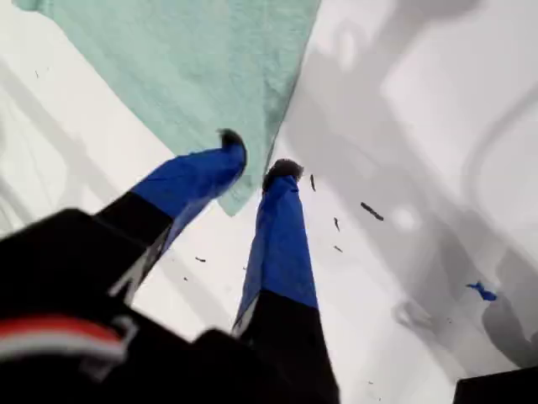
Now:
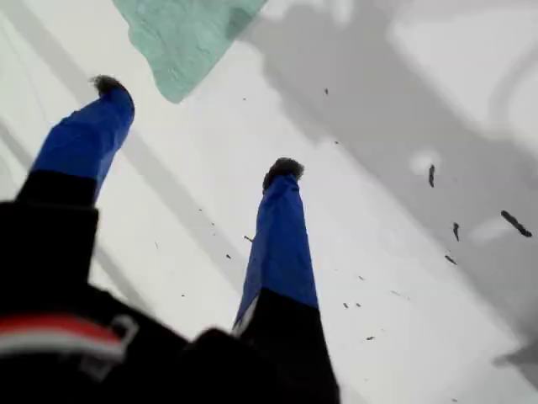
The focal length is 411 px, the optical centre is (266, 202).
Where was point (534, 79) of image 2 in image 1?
[362, 84]
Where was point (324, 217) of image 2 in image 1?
[247, 217]
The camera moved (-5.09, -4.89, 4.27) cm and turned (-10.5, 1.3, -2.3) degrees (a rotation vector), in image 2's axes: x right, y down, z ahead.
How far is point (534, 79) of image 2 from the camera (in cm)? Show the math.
In image 1: (362, 84)
Lens distortion: small
Without the rotation = (362, 84) rotated by (10.5, -1.3, 2.3) degrees = (365, 2)
Shift in x = 365 - 534 = -169 px
Pixels from centre = 365 - 266 = 99 px
Depth = (focal length * move right - pixels from centre * move ahead) / shift = (411 * (-5.09) - 99 * 4.27) / (-169) = (-2091.99 - 422.73) / (-169) = -2514.72 / (-169) = 14.9 cm
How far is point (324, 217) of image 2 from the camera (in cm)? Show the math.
In image 1: (247, 217)
Lens distortion: small
Without the rotation = (247, 217) rotated by (10.5, -1.3, 2.3) degrees = (238, 140)
Shift in x = 238 - 324 = -86 px
Pixels from centre = 238 - 266 = -28 px
Depth = (focal length * move right - pixels from centre * move ahead) / shift = (411 * (-5.09) - (-28) * 4.27) / (-86) = (-2091.99 - (-119.56)) / (-86) = -1972.43 / (-86) = 22.9 cm
